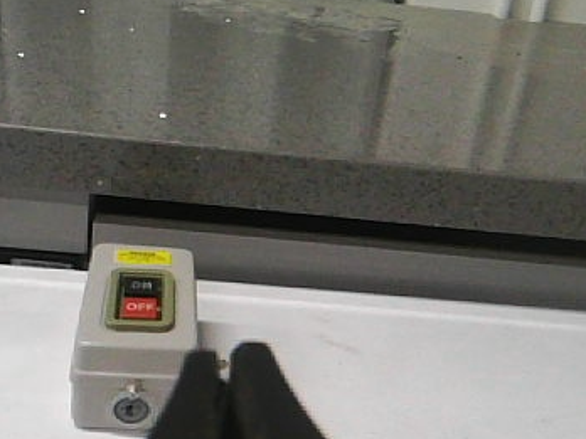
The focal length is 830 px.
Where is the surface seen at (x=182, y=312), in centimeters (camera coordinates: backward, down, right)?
(-41.2, 4.6, -5.5)

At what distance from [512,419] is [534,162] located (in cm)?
18.0

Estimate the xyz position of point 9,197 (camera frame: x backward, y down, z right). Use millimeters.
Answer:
(-510, -14, -179)

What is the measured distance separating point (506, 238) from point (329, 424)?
0.206 m

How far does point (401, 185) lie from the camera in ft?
1.714

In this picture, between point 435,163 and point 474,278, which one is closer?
point 435,163

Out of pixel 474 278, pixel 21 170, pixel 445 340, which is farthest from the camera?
pixel 474 278

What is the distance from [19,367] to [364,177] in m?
0.232

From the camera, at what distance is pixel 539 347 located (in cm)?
53.9

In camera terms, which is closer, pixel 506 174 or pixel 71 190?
pixel 71 190

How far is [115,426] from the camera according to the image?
0.394 meters

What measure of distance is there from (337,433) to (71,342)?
0.153 metres

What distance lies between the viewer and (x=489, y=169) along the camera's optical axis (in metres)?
0.534

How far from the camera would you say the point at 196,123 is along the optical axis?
1.759 feet

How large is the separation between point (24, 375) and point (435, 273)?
0.915 feet

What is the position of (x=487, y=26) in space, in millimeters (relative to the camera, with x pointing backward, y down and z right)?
(-1048, -241, 240)

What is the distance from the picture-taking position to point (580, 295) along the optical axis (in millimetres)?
587

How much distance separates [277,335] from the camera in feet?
1.640

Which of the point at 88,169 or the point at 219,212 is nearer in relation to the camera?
the point at 88,169

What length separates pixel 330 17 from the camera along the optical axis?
96.4 cm

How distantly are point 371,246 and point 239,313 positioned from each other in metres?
0.107

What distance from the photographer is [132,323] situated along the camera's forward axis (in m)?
0.389

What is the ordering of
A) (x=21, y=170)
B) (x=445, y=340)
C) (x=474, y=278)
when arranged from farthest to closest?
(x=474, y=278)
(x=445, y=340)
(x=21, y=170)
